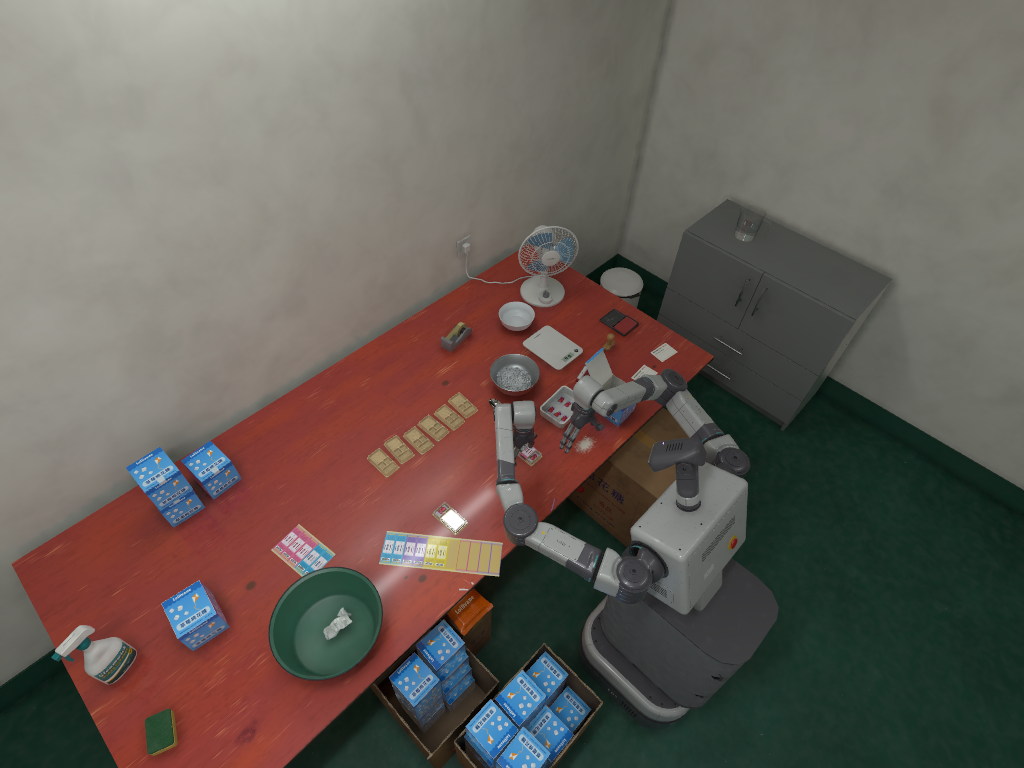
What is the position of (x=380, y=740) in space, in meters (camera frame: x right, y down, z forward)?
(-0.503, 1.364, 2.300)

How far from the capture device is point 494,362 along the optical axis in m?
2.454

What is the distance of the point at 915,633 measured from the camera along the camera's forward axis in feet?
8.622

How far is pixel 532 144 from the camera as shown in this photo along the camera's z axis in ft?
8.968

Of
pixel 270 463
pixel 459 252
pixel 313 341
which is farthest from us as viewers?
pixel 459 252

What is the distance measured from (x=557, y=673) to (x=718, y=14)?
2.909 metres

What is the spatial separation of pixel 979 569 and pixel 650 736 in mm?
1802

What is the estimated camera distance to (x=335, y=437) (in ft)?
7.486

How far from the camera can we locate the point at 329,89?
186.3 centimetres

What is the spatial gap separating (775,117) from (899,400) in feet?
5.243

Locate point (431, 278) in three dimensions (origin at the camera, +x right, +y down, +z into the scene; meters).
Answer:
(-0.368, -0.482, 2.748)

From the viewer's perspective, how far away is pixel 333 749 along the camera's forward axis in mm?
2275

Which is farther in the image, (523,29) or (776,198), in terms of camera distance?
(776,198)

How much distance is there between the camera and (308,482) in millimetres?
2154

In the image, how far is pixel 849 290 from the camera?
9.120ft

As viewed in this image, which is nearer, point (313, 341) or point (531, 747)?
point (531, 747)

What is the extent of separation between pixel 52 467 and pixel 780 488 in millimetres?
3071

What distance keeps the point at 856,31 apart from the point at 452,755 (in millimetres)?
3257

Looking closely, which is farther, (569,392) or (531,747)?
(569,392)

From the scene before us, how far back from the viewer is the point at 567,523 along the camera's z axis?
2907 mm

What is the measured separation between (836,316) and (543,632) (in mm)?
1902

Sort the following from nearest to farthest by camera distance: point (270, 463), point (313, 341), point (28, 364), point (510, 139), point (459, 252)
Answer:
1. point (28, 364)
2. point (270, 463)
3. point (313, 341)
4. point (510, 139)
5. point (459, 252)

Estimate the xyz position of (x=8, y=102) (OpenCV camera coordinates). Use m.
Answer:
(-1.112, -0.621, 1.327)
